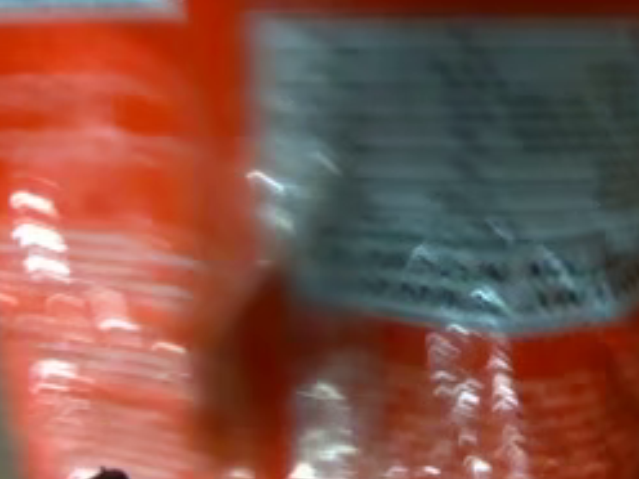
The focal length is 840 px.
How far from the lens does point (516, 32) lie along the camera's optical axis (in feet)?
0.271

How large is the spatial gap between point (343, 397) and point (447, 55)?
1.66 inches

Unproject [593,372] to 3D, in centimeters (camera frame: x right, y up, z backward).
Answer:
(3.1, -1.5, -9.1)

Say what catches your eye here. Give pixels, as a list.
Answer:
- bag (390,202)

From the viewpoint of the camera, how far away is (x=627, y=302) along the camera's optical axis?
89mm

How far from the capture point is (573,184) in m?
0.085

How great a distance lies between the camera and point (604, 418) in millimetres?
93

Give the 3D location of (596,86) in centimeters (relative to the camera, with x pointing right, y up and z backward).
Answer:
(2.9, 1.6, -8.3)

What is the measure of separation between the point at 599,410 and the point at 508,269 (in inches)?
0.81

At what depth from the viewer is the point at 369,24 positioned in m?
0.087

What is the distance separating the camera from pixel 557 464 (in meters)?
0.093

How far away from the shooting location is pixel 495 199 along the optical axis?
0.087 m

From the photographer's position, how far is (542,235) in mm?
87
